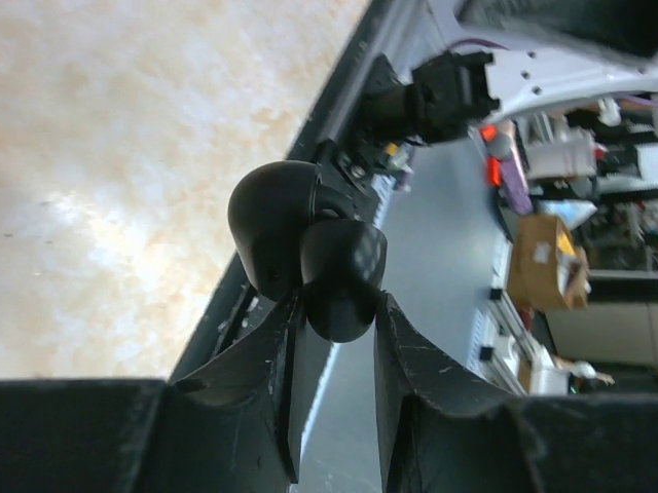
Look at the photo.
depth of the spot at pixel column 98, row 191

0.290 m.

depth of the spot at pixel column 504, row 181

0.934 m.

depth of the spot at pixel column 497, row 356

0.804 m.

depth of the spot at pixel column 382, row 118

0.520 m.

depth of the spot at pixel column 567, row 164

1.023 m.

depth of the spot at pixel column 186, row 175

0.344 m.

